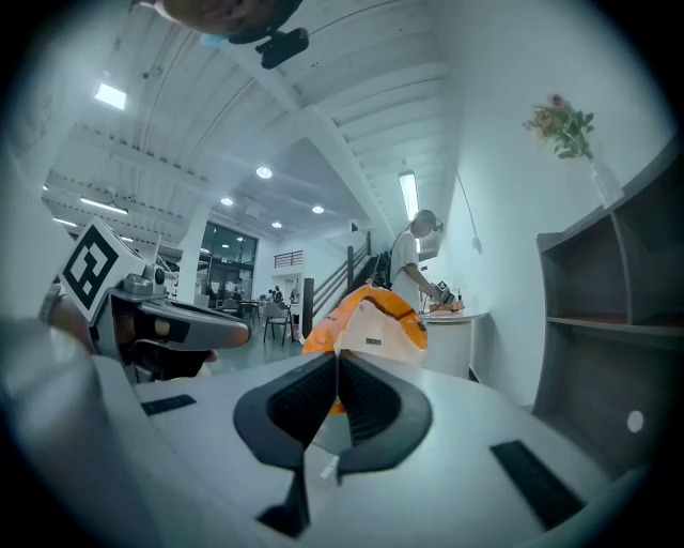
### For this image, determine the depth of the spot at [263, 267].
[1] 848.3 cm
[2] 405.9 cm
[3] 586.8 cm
2

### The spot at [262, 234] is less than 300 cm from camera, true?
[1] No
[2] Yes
1

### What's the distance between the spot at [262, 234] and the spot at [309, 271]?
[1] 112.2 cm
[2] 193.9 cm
2

